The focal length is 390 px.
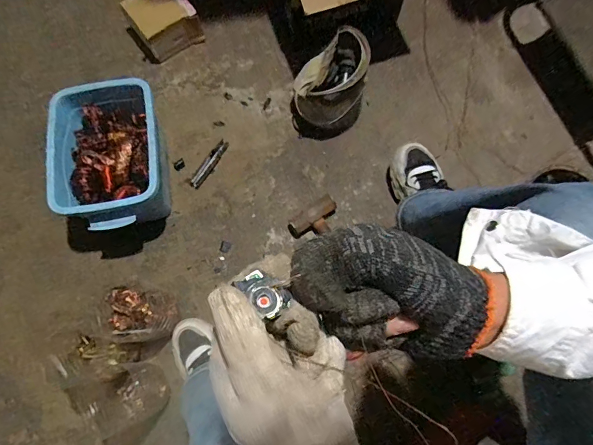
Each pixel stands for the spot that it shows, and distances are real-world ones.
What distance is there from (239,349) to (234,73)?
32.91 inches

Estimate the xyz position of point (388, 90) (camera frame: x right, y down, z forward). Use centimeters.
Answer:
(21.0, -30.1, 88.4)

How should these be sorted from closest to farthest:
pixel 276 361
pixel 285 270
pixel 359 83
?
pixel 276 361
pixel 285 270
pixel 359 83

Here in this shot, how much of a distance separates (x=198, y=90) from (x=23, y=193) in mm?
442

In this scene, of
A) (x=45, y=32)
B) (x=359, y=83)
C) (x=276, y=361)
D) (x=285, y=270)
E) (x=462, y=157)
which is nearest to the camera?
(x=276, y=361)

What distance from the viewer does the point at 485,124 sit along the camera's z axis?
87.1 cm

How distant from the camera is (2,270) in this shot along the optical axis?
2.621 ft

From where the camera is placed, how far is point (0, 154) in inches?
33.67

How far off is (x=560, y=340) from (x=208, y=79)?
2.842 feet

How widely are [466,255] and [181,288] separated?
60.4 cm

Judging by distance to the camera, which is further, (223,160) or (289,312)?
(223,160)

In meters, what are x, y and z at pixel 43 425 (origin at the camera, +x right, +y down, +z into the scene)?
(-0.472, 0.380, 0.723)

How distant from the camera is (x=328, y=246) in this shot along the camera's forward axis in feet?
0.753

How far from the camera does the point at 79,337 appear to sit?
0.717 meters

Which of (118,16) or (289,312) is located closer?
(289,312)

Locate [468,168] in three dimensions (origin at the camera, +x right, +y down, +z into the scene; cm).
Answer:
(37.8, -11.9, 85.0)

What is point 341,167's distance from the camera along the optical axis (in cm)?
85.2

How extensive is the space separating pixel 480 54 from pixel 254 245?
678 mm

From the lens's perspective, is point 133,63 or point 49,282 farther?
point 133,63

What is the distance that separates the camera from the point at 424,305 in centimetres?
21.4

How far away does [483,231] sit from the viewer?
13.14 inches

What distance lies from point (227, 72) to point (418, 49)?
0.451 m

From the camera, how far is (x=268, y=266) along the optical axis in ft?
0.752
